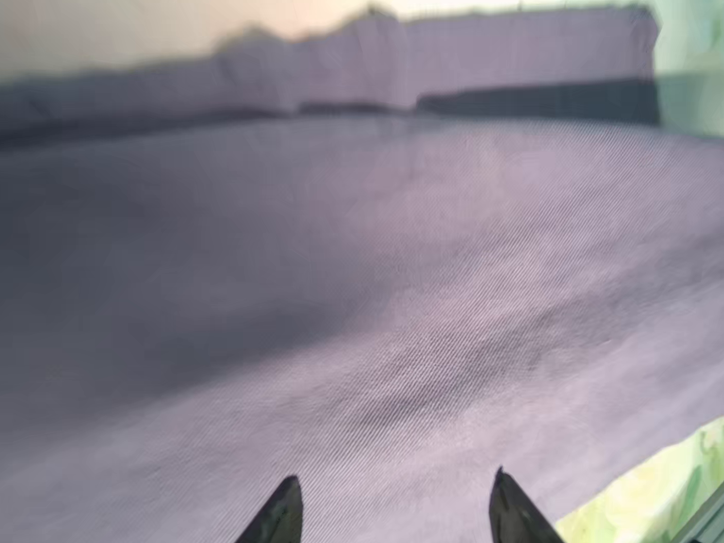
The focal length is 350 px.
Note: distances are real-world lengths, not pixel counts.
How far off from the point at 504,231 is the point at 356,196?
0.067 meters

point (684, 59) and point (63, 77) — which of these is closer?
point (63, 77)

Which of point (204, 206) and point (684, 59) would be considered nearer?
point (204, 206)

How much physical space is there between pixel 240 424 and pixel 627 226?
0.185m

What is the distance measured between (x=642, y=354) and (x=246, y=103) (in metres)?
0.212

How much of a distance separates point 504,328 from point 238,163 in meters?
0.130

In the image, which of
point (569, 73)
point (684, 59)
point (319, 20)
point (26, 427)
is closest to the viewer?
point (26, 427)

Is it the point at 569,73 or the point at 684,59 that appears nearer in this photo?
the point at 569,73

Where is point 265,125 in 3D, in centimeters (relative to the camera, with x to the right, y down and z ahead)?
(-4.0, -5.8, 15.2)

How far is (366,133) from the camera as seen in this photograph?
159 mm

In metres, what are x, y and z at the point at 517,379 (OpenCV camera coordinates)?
(0.068, 0.044, 0.143)

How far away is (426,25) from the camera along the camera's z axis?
0.179 m

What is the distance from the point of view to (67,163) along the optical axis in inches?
5.26

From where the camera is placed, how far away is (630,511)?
11.06 inches

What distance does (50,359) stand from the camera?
134mm

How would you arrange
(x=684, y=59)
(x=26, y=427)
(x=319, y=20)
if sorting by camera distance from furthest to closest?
(x=684, y=59) > (x=319, y=20) > (x=26, y=427)

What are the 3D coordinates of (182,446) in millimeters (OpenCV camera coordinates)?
(-69, 64, 143)

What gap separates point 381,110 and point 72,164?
123 millimetres

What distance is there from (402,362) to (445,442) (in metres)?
0.040

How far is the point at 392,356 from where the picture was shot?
0.474ft

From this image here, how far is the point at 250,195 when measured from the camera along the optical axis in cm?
15.2

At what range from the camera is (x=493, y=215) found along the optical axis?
149 millimetres

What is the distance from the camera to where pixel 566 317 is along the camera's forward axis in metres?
0.144
